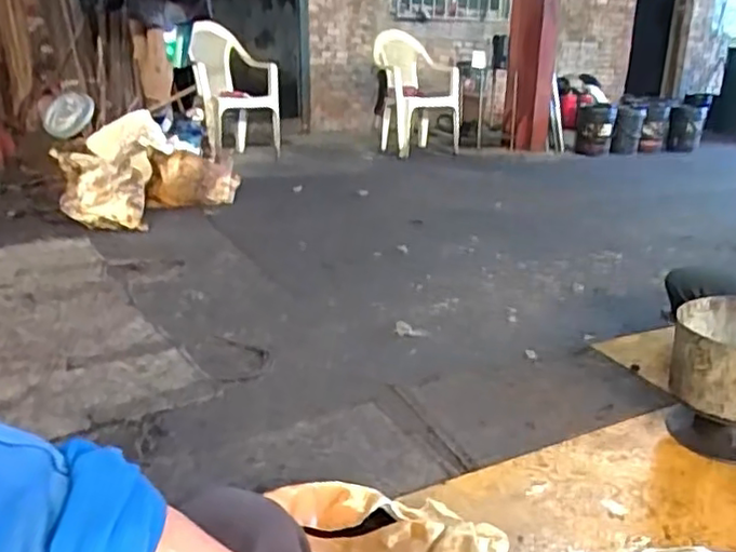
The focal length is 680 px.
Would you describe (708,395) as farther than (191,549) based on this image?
Yes

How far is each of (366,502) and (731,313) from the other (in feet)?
3.223

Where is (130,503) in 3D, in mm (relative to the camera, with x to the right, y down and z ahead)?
(-108, 106, 326)

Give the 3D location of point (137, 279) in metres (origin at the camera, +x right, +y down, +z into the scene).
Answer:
(-0.714, 0.015, 2.259)

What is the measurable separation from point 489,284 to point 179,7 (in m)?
1.520

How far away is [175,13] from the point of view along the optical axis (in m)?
2.665

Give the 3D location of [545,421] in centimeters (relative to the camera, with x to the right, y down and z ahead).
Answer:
(41.4, 34.2, 154.6)

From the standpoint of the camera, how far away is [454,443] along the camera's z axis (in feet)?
5.027

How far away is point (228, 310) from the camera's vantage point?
2.175m

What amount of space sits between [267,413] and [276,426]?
0.165 feet

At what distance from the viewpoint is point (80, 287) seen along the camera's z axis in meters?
2.225

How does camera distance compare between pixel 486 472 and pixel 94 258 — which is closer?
pixel 486 472

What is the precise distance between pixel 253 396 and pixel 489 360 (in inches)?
25.61

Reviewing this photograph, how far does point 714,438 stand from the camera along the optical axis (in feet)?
4.809

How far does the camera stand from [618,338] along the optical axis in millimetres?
1961

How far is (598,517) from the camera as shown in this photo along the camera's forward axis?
1285mm

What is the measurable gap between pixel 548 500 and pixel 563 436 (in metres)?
0.224

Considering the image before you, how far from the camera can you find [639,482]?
1380 mm

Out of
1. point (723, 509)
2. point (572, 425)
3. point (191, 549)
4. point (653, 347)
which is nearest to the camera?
point (191, 549)

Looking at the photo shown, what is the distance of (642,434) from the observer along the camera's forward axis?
1547 mm

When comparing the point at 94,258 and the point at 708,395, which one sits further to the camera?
the point at 94,258

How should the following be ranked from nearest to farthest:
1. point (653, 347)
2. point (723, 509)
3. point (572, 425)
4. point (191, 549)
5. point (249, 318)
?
point (191, 549), point (723, 509), point (572, 425), point (653, 347), point (249, 318)

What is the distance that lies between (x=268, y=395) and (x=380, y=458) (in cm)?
36.7
